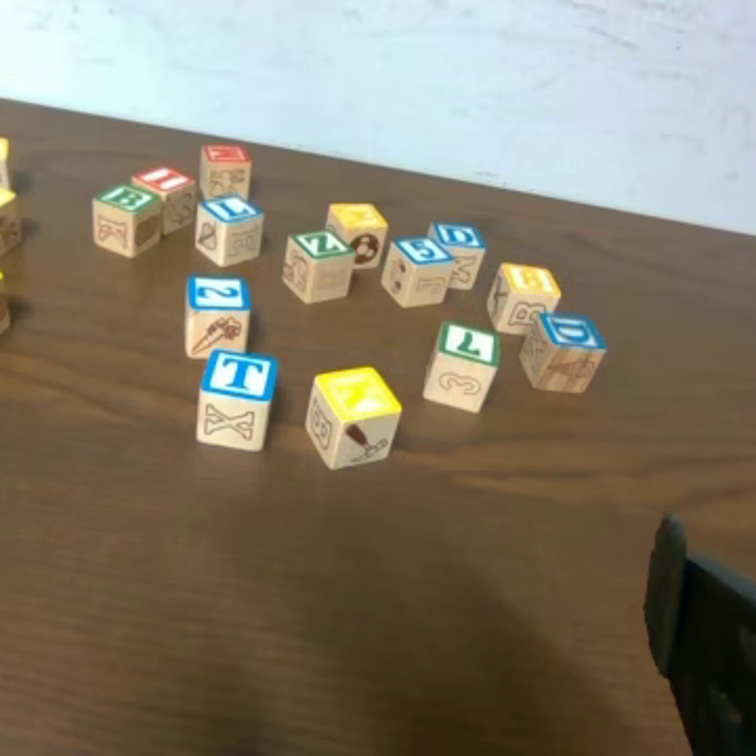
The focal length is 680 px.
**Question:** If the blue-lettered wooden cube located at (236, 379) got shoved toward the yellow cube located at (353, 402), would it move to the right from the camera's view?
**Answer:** Yes

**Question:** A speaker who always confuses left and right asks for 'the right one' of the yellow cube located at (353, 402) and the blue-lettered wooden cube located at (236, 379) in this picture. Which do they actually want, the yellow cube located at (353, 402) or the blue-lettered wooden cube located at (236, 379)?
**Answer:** The blue-lettered wooden cube

